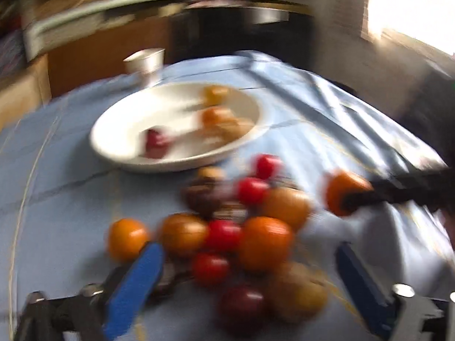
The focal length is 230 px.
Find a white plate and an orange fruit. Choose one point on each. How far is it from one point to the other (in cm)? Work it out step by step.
White plate: at (172, 108), depth ≈ 37.5 cm
Orange fruit: at (266, 242), depth ≈ 15.9 cm
Gap across the image ≈ 23.0 cm
Depth gap = 37.5 − 15.9 = 21.6 cm
Straight-line distance = √(gap across the image² + depth gap²) = √(23.0² + 21.6²) = 31.6 cm
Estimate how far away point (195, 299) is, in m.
0.16
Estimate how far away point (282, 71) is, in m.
0.58
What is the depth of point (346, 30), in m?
1.20
